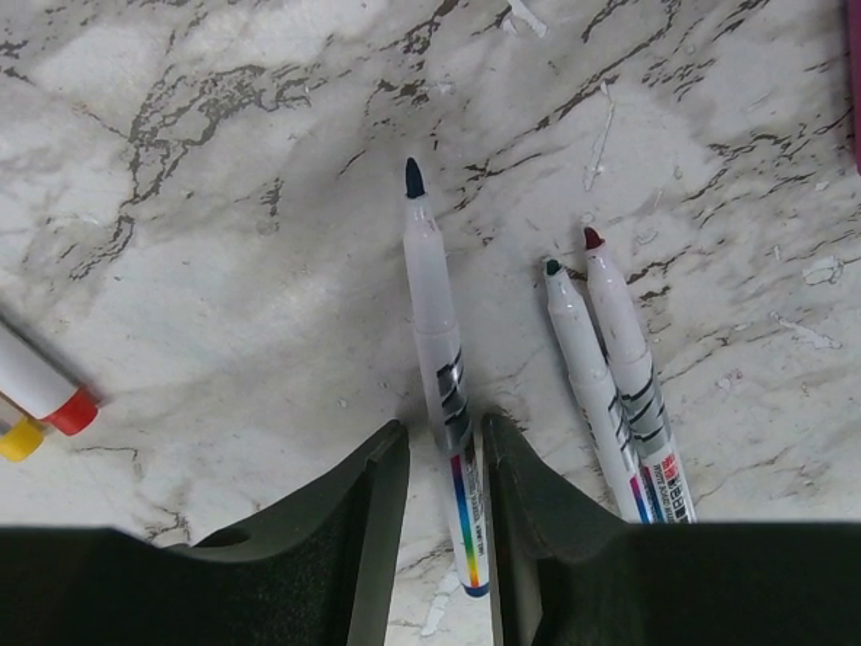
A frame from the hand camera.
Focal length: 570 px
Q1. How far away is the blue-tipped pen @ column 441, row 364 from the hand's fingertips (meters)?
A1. 0.026 m

